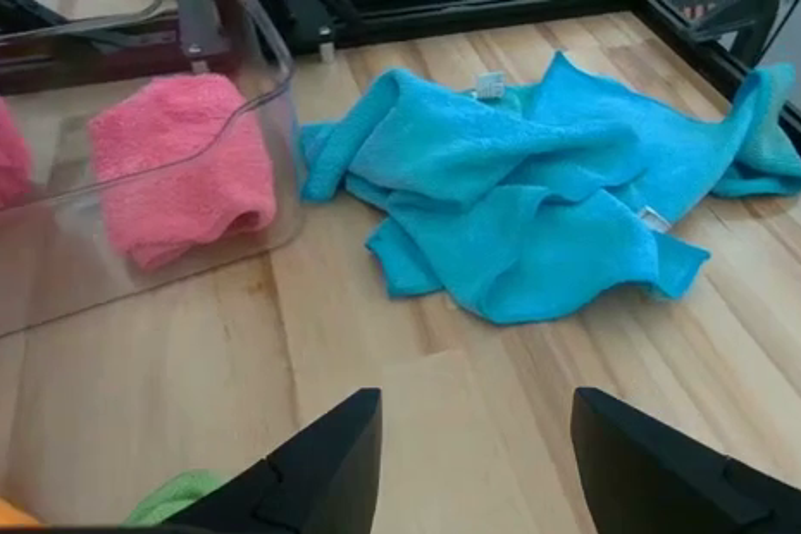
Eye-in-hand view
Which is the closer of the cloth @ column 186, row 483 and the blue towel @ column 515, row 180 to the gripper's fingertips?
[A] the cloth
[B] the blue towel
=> A
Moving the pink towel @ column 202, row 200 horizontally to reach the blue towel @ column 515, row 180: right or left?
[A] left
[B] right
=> B
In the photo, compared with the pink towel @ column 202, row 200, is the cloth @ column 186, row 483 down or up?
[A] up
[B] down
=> B
